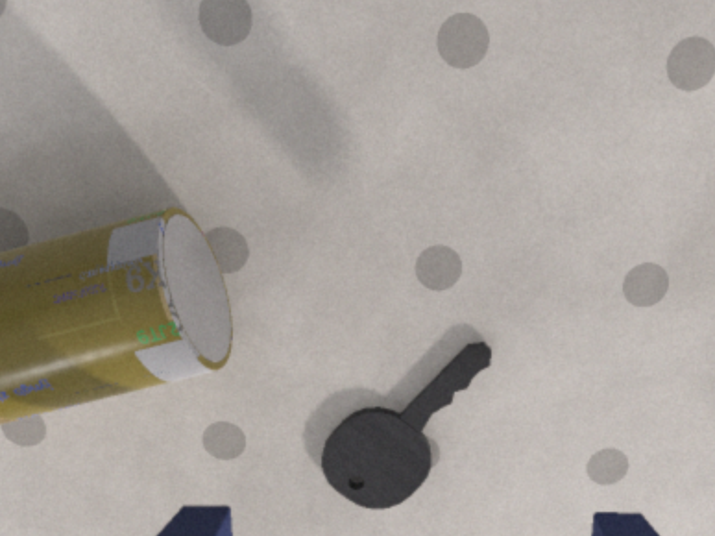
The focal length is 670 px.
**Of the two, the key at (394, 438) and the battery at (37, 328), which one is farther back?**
the key

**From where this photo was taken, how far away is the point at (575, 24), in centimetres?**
approx. 13.4 cm

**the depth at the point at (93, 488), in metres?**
approx. 0.168 m

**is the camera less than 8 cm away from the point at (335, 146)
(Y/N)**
N

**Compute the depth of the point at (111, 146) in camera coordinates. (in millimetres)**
approx. 146 mm

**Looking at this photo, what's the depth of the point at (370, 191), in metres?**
approx. 0.145 m

